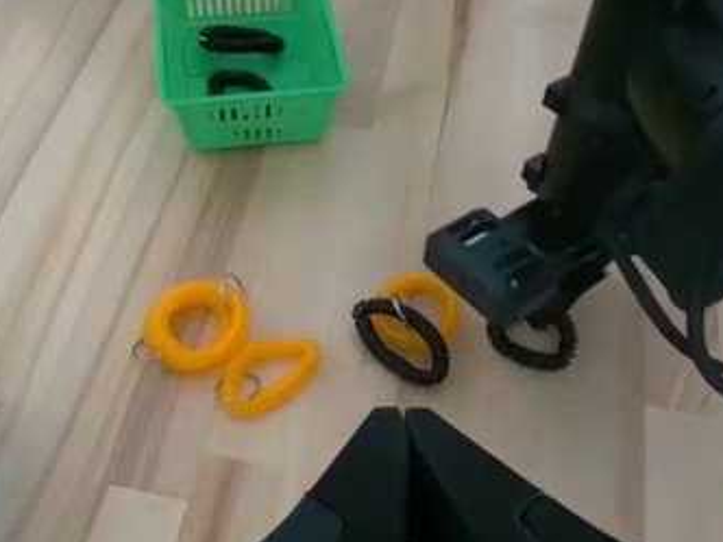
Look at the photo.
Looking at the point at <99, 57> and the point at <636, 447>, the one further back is the point at <99, 57>.
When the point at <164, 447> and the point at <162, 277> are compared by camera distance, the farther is the point at <162, 277>.
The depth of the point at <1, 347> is 0.383 m.
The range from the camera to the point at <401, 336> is 0.399 m.
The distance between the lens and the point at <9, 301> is 0.398 m.
